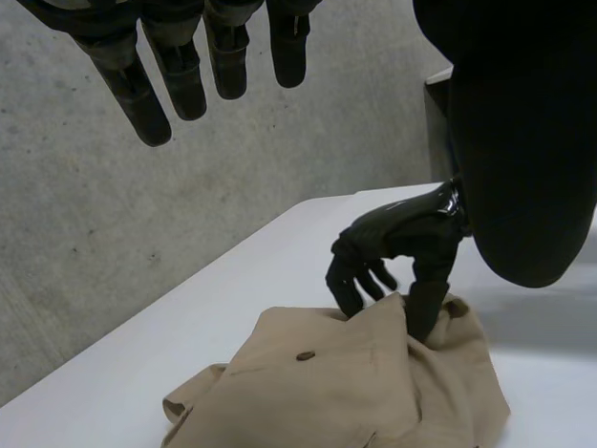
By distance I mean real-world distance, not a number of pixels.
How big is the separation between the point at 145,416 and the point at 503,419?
34.3cm

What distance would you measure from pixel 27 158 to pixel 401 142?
1231 mm

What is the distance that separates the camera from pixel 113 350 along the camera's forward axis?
1.891 ft

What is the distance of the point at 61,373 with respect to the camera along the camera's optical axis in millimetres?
564

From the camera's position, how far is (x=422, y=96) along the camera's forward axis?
1.62m

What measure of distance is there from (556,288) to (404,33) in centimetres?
141.7

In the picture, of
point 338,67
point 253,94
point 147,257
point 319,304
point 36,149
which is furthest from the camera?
point 338,67

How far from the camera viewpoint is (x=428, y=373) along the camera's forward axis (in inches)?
10.52

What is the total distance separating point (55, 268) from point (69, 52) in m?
0.36

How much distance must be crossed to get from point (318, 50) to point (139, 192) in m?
0.70

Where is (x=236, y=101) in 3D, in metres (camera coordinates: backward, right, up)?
(-0.869, -0.143, 0.283)

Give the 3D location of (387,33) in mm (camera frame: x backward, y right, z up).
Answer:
(-1396, 332, 710)

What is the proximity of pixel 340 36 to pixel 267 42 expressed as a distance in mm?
342

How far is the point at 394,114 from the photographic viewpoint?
1.42m

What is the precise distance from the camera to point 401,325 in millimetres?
289

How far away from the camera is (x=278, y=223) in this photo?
90.5cm

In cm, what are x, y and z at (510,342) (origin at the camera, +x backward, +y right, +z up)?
(-32.8, 18.8, -10.5)

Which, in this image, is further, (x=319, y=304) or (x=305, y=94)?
(x=305, y=94)

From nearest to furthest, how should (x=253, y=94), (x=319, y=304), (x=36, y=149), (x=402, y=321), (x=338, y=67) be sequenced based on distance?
(x=402, y=321)
(x=319, y=304)
(x=36, y=149)
(x=253, y=94)
(x=338, y=67)

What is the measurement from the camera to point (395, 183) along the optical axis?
1427 mm

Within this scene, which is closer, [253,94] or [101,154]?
[101,154]

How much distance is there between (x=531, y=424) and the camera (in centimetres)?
25.6

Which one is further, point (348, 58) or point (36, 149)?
point (348, 58)
